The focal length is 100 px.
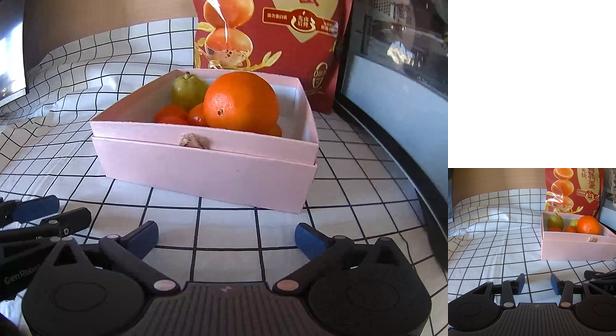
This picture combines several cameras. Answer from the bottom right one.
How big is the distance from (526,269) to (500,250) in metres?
0.101

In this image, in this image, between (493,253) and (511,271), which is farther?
(493,253)

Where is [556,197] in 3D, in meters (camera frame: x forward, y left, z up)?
(0.331, -0.096, 0.214)

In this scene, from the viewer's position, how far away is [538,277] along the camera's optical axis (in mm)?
176

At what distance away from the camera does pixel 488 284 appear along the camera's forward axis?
0.085m

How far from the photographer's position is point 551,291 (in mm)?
149

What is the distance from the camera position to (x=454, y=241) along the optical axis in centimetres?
27.6

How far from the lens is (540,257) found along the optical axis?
0.732ft

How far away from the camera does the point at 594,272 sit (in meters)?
0.140

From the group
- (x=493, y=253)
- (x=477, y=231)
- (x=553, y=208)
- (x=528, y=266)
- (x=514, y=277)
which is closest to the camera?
(x=514, y=277)

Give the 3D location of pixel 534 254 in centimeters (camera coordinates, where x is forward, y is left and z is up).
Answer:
(23.6, -0.5, -0.5)

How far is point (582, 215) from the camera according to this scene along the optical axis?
319 mm

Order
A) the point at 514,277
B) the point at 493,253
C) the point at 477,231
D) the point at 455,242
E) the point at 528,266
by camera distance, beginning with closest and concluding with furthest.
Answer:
1. the point at 514,277
2. the point at 528,266
3. the point at 493,253
4. the point at 455,242
5. the point at 477,231

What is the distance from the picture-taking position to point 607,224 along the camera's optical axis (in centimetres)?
33.6

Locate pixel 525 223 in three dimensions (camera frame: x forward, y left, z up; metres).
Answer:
(0.385, 0.028, 0.116)

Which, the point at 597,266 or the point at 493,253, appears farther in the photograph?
the point at 493,253

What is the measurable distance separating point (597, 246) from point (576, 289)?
14.6 centimetres

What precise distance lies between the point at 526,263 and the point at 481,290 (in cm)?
13.6

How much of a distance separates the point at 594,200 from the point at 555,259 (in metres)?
0.323

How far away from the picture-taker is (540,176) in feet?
1.125

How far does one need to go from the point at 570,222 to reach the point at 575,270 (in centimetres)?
18.4

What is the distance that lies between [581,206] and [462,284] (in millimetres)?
456
